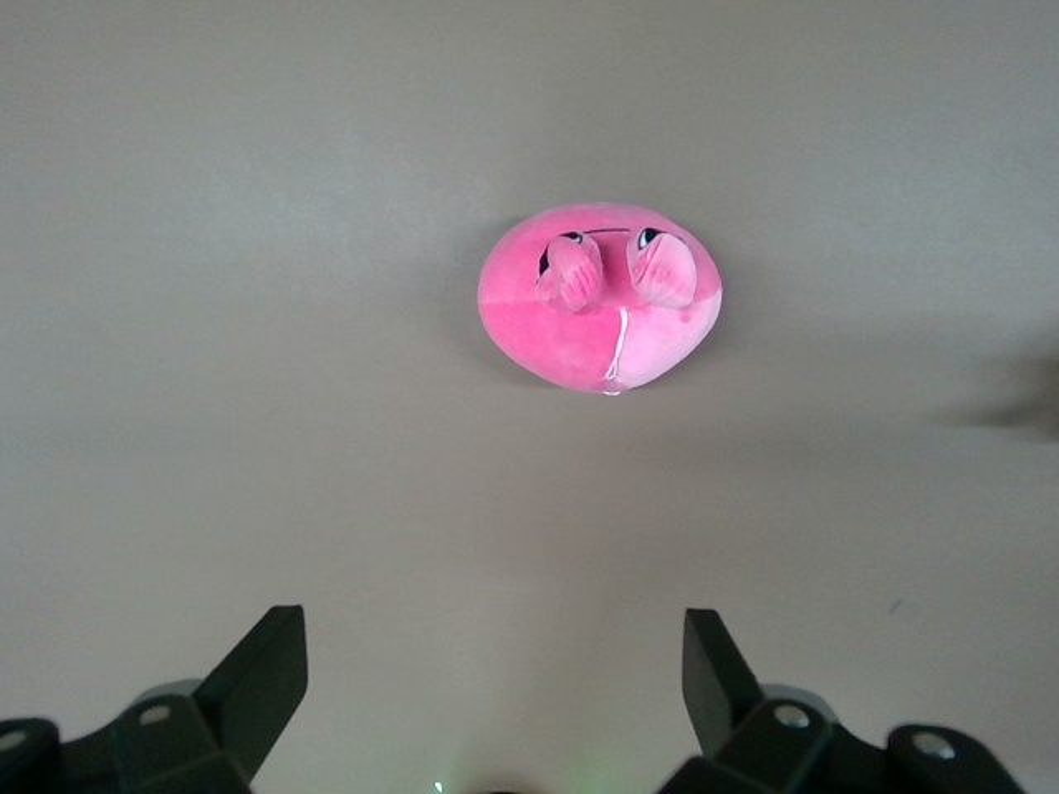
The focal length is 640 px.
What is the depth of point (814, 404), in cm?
59.7
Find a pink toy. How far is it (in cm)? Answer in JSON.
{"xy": [598, 293], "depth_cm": 42.9}
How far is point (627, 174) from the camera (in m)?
0.564
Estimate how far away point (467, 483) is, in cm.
63.0
